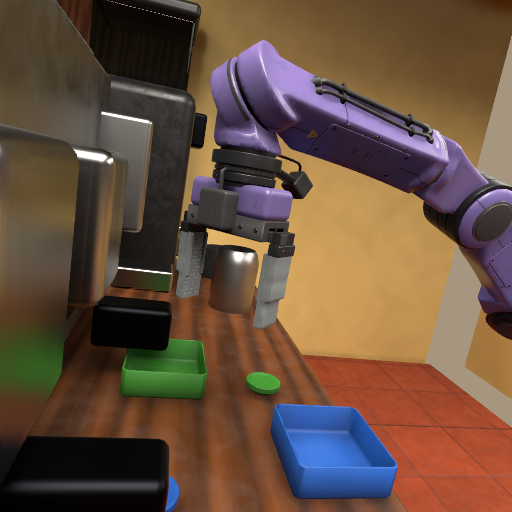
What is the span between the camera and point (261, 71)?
1.126 ft

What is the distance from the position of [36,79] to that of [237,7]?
258.3 cm

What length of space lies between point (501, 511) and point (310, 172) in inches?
86.64

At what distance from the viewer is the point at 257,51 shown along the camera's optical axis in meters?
0.35

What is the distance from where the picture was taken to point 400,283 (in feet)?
10.67

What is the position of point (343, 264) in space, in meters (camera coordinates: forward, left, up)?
(3.118, -0.679, -0.066)

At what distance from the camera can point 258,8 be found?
8.572 feet

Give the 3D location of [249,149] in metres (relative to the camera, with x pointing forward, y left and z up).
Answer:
(0.372, 0.006, 0.099)

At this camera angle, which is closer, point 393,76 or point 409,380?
point 393,76

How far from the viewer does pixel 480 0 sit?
2883 millimetres

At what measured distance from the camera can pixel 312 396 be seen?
710 millimetres

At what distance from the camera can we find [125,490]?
284 mm

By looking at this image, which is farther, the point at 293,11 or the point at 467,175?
the point at 293,11

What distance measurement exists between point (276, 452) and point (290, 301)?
2566 millimetres

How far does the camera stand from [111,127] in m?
0.81

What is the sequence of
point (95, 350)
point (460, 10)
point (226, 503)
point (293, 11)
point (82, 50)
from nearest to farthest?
point (226, 503) < point (82, 50) < point (95, 350) < point (293, 11) < point (460, 10)

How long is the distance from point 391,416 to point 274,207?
8.280ft

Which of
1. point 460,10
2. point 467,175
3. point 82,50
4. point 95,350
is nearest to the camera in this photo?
point 467,175

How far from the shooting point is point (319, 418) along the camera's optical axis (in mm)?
599

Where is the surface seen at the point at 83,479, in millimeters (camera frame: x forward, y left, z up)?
(282, 121, -157)

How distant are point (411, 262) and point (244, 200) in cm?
312.2

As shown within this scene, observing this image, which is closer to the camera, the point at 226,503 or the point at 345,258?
the point at 226,503

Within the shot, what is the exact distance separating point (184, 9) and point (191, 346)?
34.03 inches
